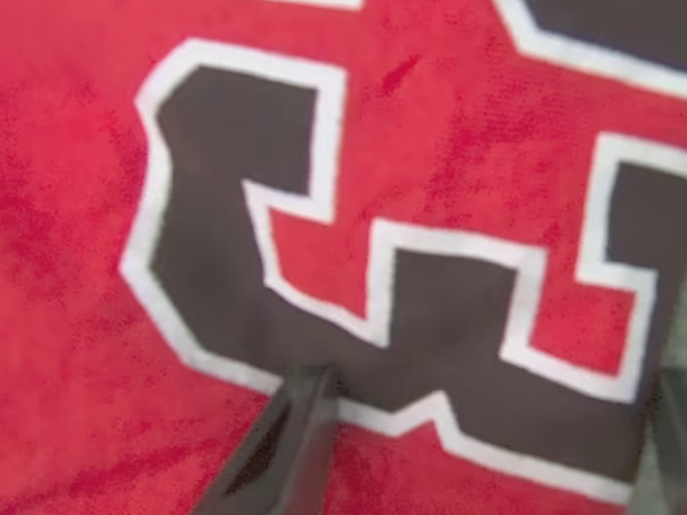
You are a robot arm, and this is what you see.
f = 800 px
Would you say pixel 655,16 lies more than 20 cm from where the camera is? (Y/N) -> N
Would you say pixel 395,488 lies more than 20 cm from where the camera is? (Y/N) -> N
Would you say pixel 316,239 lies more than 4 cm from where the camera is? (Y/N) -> Y
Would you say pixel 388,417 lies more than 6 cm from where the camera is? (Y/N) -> Y
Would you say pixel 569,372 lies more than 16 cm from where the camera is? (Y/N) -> N
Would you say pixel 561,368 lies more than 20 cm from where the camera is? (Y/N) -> N
